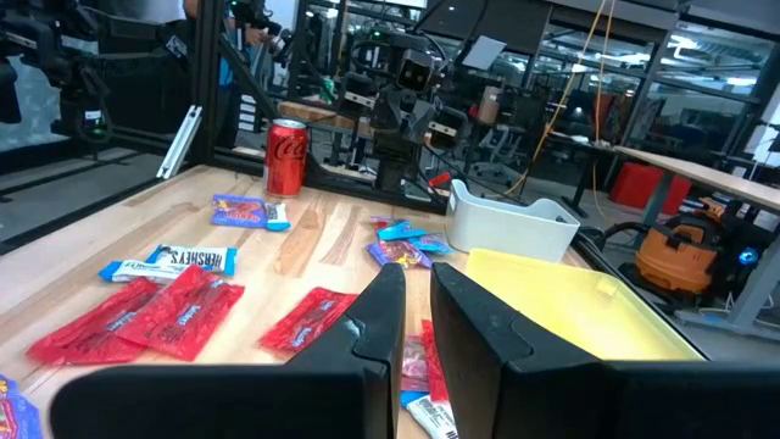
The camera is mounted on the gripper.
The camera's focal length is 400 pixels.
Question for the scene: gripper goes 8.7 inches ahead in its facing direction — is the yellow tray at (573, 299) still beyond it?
Yep
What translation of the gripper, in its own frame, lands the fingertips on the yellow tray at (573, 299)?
Shift 8.2 inches to the right, 7.9 inches down and 12.4 inches forward.
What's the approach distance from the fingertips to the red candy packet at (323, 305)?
The red candy packet at (323, 305): 9.6 inches.
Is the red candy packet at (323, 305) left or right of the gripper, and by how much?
It comes to 3.0 inches to the left.
